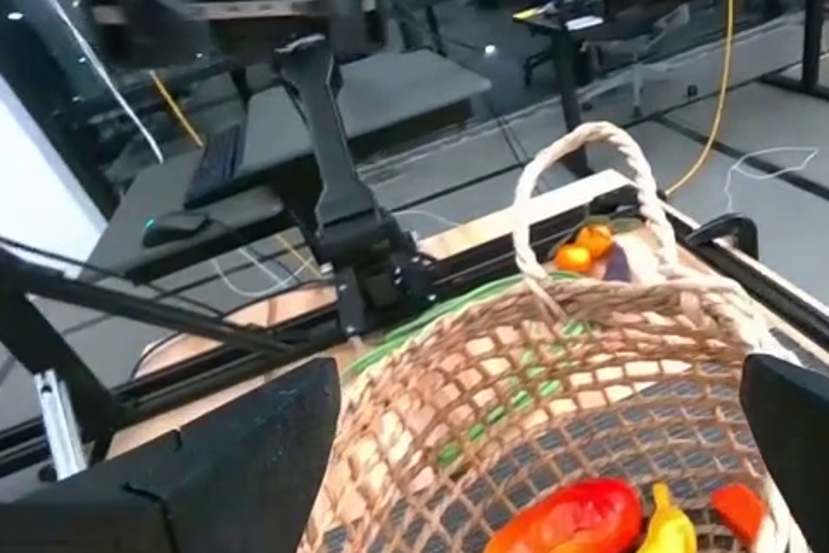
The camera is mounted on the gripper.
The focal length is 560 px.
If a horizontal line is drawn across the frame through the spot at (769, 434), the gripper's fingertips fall above it.
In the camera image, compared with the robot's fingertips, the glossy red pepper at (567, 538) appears lower.
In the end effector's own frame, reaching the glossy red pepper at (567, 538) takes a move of 3.2 cm right, 20.9 cm down and 16.6 cm forward.
